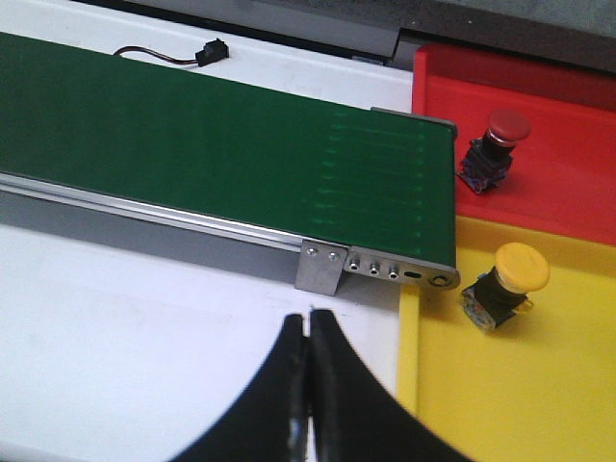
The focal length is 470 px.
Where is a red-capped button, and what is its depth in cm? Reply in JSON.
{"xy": [510, 125], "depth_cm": 41.4}
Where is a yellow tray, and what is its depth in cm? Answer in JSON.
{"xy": [523, 392], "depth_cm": 35.3}
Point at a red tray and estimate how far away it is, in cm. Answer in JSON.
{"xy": [559, 187], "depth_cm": 48.2}
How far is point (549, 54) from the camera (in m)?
0.519
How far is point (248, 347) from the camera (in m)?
0.355
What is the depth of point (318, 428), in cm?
9.1
